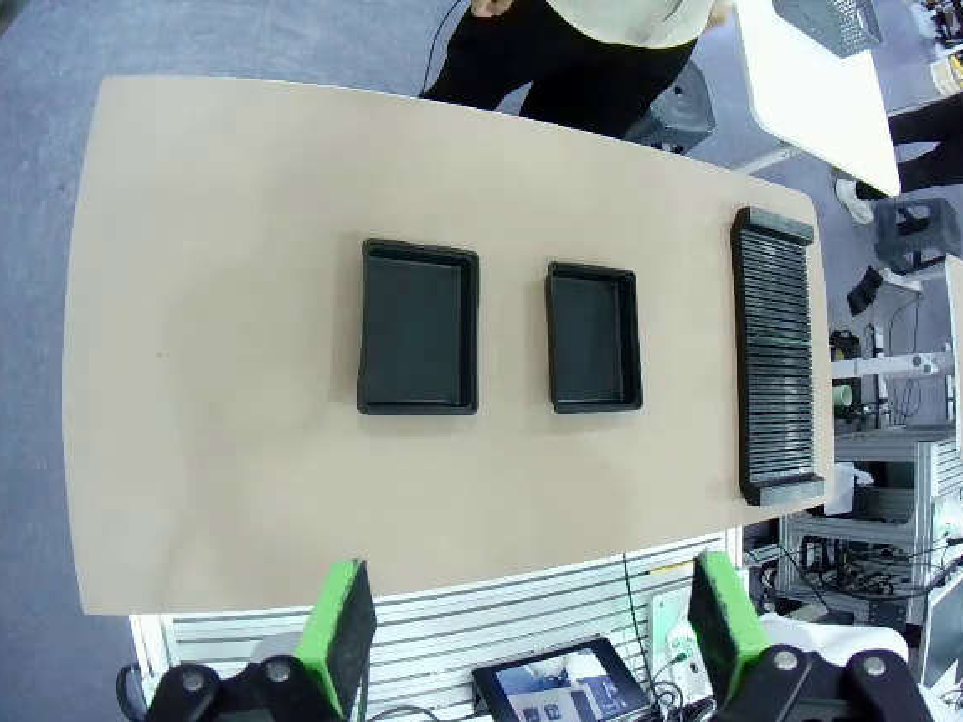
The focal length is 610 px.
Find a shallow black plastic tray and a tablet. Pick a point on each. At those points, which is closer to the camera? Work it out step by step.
Shallow black plastic tray: pixel (421, 290), depth ≈ 68.5 cm
Tablet: pixel (551, 694), depth ≈ 82.0 cm
Depths: 68.5 < 82.0
Closer to the camera: shallow black plastic tray
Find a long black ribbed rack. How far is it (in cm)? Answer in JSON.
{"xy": [774, 362], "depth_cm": 94.7}
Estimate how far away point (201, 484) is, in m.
0.559
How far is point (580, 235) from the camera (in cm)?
79.7
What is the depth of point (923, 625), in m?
1.488
